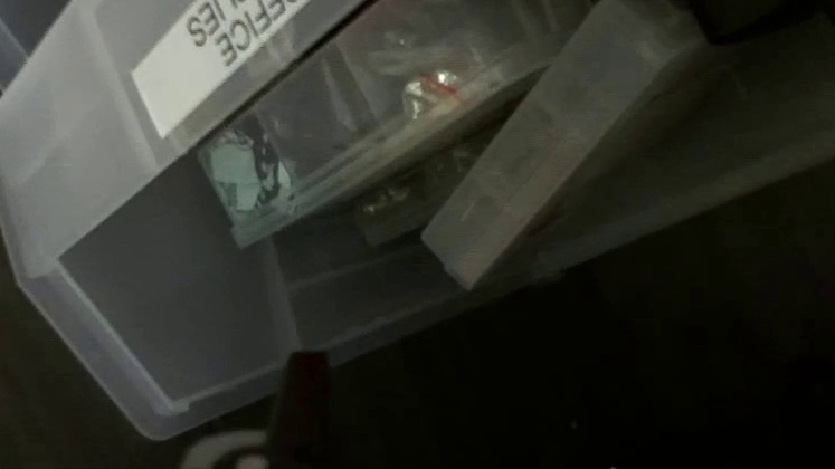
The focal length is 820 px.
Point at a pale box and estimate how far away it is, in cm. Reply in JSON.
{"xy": [560, 130], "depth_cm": 22.3}
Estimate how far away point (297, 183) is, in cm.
26.2
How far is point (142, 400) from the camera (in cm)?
27.2
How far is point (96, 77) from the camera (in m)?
0.21
